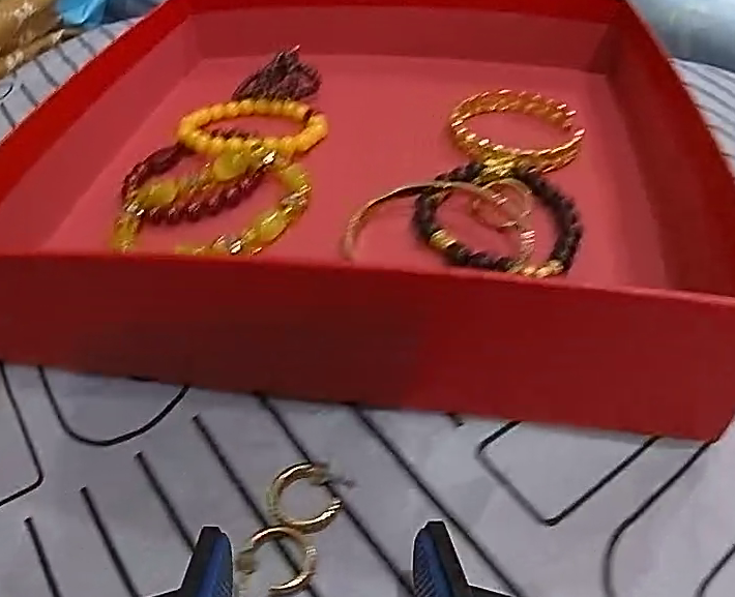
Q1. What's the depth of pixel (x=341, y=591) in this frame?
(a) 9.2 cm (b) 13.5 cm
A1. (b)

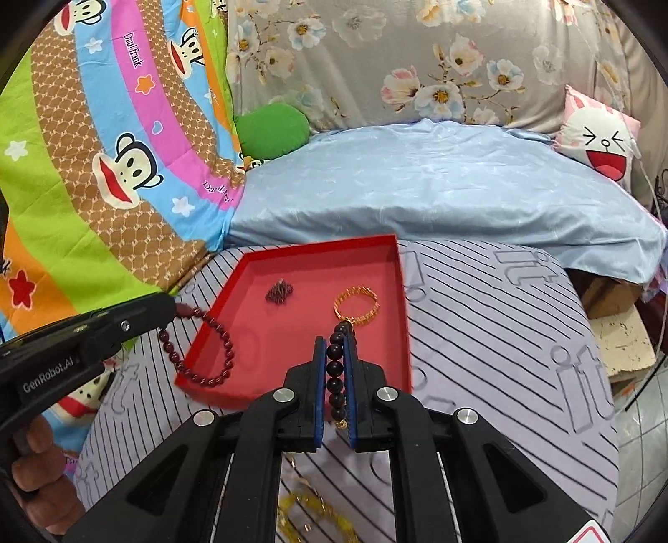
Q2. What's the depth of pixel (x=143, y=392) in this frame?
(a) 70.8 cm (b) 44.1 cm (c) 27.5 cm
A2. (c)

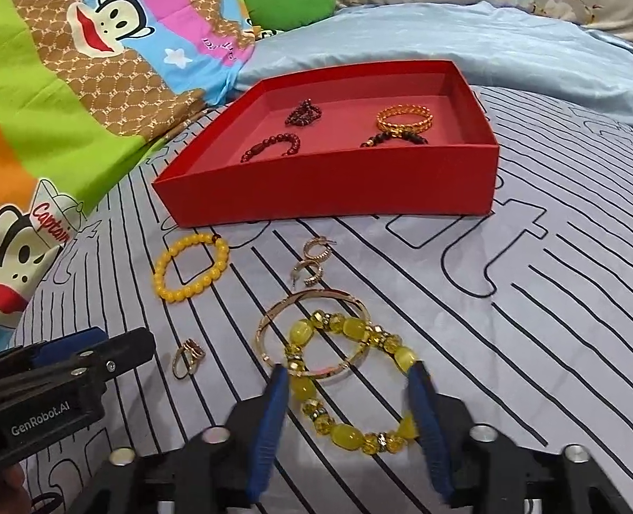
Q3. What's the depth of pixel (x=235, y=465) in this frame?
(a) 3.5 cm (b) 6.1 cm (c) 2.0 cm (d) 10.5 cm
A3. (b)

